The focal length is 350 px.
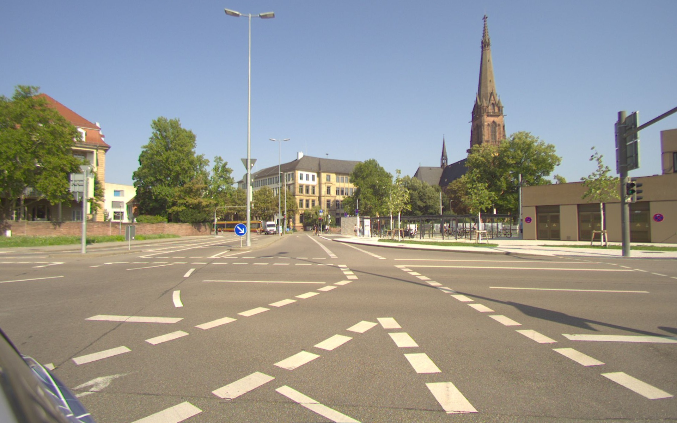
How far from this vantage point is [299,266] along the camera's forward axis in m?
11.1

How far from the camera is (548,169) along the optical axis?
227ft

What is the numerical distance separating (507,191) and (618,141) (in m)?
63.7

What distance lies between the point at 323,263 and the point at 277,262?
5.32 ft

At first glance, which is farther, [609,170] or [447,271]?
[609,170]

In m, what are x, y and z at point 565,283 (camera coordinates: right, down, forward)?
(5.23, 1.61, 7.92)

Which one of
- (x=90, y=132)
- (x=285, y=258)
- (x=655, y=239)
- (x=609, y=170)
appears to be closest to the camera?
(x=285, y=258)

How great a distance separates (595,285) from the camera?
7669 mm

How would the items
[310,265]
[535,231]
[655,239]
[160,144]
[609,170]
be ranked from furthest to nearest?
[160,144] → [535,231] → [655,239] → [609,170] → [310,265]

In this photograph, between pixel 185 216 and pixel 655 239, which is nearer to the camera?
pixel 655 239

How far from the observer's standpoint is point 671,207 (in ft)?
77.0

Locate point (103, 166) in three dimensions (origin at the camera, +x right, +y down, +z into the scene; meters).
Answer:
(-40.20, -7.39, 61.55)

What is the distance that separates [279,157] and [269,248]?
27.8 meters

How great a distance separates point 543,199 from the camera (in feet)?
96.1

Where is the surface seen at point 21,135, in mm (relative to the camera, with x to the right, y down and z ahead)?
(-37249, -8738, 41994)

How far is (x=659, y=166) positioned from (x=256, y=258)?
90.7 feet

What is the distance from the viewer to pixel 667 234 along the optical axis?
23554 millimetres

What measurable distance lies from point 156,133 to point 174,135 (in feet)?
16.0

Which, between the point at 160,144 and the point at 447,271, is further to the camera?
the point at 160,144

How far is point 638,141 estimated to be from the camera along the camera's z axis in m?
14.8

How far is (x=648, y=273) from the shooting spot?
923 cm

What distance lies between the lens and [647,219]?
24.6 metres

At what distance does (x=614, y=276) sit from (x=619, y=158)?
34.9 feet
